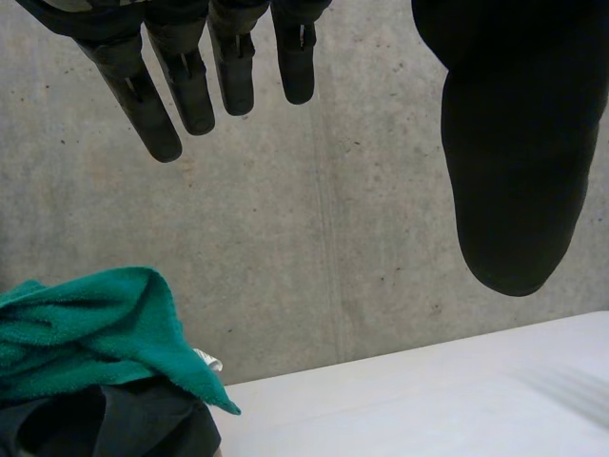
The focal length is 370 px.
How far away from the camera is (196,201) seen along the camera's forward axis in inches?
26.52

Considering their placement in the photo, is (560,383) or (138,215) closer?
(560,383)

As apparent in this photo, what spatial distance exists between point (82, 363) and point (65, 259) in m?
0.363

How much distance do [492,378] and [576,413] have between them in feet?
0.422

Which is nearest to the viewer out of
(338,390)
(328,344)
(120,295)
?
(120,295)

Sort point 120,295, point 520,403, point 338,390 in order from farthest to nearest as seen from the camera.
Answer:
point 338,390, point 520,403, point 120,295

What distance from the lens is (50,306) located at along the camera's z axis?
32.5 centimetres

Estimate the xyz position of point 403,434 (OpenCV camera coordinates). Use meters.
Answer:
(0.125, 0.258, 0.471)

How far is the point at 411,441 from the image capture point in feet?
1.495

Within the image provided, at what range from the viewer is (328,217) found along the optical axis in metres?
0.724

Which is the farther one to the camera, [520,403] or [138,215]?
[138,215]

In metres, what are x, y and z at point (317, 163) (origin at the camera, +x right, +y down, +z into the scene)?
(0.023, -0.131, 0.716)

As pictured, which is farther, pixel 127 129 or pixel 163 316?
pixel 127 129

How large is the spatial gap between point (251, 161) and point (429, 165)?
36.1 cm

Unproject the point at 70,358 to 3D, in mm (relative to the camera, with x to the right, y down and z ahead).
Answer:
(-217, 117, 343)

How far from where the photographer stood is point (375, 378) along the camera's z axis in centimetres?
64.8

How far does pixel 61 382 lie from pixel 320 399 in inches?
15.05

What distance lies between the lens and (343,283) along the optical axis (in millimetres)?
733

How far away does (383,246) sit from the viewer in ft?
2.454

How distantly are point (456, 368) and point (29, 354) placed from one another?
611 millimetres

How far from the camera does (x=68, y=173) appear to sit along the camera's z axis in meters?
0.631

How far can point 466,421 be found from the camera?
0.483 meters

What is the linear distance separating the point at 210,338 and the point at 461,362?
0.458 meters
